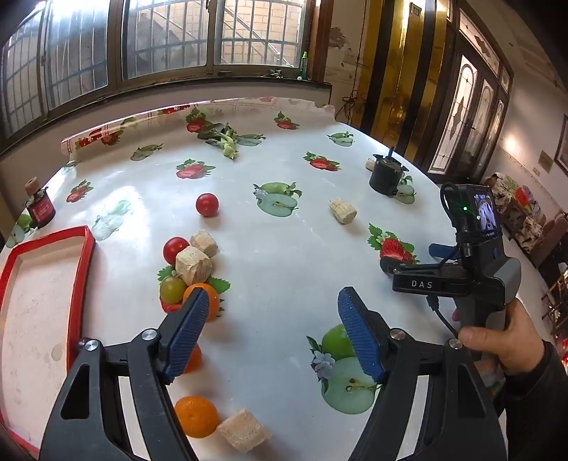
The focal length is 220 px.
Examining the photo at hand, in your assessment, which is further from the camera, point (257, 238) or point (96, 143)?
point (96, 143)

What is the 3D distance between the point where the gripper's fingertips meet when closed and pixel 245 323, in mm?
82

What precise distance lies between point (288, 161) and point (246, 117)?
0.273 m

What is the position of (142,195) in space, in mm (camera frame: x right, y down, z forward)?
(-220, -63, 318)

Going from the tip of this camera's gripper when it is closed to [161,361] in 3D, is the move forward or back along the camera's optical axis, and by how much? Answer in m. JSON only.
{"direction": "back", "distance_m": 0.068}

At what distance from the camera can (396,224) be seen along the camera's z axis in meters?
0.316

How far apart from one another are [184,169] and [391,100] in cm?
135.5

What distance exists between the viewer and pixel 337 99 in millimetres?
1261

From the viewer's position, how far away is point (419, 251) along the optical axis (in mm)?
275

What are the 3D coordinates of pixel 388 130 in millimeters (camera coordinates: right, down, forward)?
(753, -669, 1170)

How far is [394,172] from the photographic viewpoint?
1.130 ft

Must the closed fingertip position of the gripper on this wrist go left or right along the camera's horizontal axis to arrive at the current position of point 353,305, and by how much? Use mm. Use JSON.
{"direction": "right", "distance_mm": 39}

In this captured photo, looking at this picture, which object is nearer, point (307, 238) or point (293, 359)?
point (293, 359)

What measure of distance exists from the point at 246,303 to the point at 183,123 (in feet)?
1.796

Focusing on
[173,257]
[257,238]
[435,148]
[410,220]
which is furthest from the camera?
[435,148]

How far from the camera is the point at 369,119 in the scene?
1.254 metres

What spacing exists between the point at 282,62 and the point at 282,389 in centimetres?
167.8

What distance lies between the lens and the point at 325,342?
181mm

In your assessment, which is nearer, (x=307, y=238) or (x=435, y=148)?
(x=307, y=238)

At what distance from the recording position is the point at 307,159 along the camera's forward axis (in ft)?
1.490

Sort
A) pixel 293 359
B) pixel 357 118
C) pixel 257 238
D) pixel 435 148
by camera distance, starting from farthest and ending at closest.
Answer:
1. pixel 435 148
2. pixel 357 118
3. pixel 257 238
4. pixel 293 359

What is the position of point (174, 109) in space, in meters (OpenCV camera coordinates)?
(-0.253, -0.316, 0.454)

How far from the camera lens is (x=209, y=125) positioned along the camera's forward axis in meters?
0.550

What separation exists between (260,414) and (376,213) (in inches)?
12.74

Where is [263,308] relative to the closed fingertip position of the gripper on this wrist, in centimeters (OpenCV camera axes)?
(-0.9, 3.8, 7.3)

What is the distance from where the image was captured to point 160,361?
63mm

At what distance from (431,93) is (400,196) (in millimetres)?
1412
